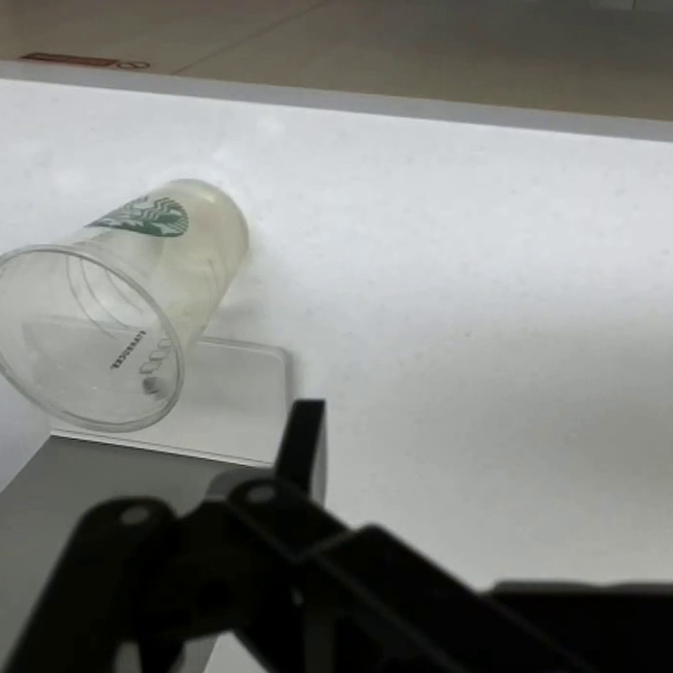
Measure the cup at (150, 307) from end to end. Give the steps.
True size ≈ 12.7 cm
Edge pixels: (2, 371), (236, 271)
Apparent size = √((236 - 2)² + (371 - 271)²) = 254 px
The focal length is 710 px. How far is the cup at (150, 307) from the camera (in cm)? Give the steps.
Distance from the camera = focal length · true size / apparent size = 710 · 12.7 / 254 = 35.5 cm
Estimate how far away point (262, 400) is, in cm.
48.0
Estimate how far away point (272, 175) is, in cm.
40.7
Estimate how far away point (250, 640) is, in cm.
11.4
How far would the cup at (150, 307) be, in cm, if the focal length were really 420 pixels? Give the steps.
Distance from the camera = focal length · true size / apparent size = 420 · 12.7 / 254 = 21.0 cm
